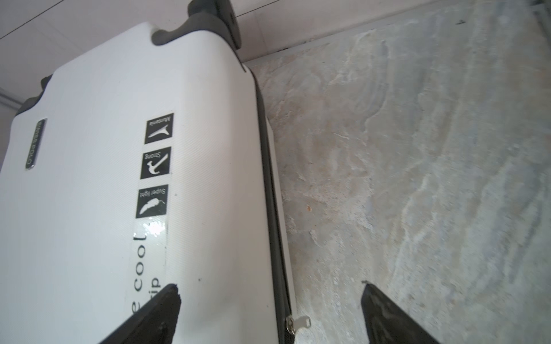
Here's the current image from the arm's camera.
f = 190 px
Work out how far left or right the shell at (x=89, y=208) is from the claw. Left by 14.6 centimeters.
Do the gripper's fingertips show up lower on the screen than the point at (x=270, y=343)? No.
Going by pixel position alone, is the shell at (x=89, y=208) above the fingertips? Yes.
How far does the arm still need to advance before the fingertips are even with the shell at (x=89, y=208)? 7.7 centimeters.
